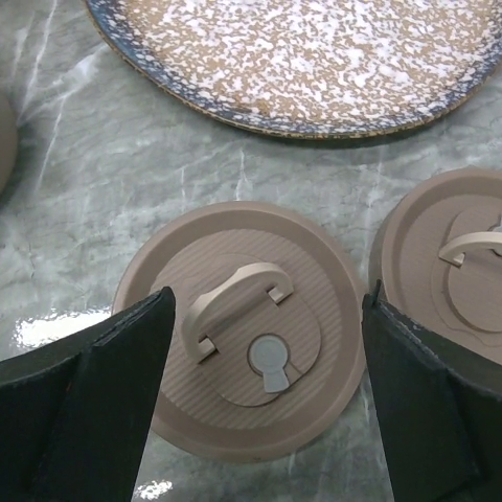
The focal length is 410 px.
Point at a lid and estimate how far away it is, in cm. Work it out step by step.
Location: (267, 363)
Edges: (208, 206), (290, 452)
Apparent size = √((290 - 208)² + (452 - 206)²) = 259 px
True size ≈ 11.6 cm
Distance from the camera = focal length · true size / apparent size = 410 · 11.6 / 259 = 18.4 cm
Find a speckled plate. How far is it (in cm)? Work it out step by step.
Location: (297, 68)
Edges: (137, 69), (494, 69)
Apparent size = 494 - 137 = 357 px
True size ≈ 19.7 cm
Distance from the camera = focal length · true size / apparent size = 410 · 19.7 / 357 = 22.6 cm
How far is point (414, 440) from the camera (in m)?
0.092
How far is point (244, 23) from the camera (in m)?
0.243
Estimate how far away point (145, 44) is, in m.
0.227
